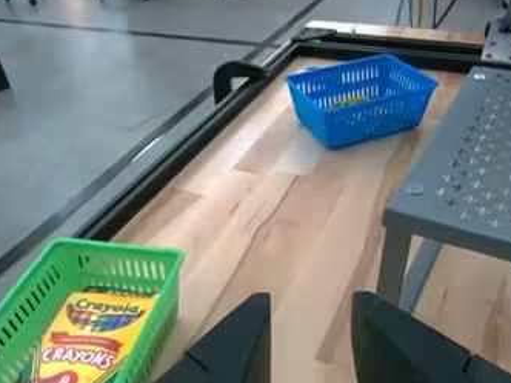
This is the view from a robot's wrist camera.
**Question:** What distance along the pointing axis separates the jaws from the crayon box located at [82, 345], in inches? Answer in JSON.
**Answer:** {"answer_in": 7.7}

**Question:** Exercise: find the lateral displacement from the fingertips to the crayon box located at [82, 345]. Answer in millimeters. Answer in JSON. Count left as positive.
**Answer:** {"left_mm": 138}

